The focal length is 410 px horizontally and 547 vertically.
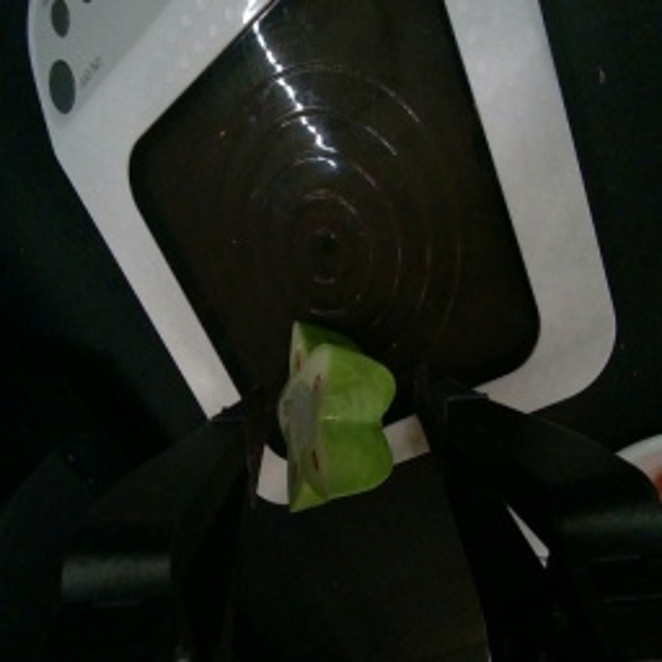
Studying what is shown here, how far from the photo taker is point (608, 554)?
7.1cm

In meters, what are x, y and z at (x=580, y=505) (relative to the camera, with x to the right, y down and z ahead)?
(0.044, 0.023, 0.072)

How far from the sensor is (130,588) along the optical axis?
0.069 meters

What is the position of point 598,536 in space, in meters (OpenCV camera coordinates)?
(0.047, 0.027, 0.071)

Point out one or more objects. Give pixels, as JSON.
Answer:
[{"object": "white-framed black plate", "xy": [531, 156]}, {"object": "starfruit", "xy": [337, 435]}]

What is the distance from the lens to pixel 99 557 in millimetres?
69

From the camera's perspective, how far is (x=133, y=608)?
69mm

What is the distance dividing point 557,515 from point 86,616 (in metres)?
0.083

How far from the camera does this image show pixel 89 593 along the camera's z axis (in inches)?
2.71

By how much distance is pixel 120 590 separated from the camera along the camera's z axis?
69mm

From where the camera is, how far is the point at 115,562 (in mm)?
69

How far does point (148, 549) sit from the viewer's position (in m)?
0.070
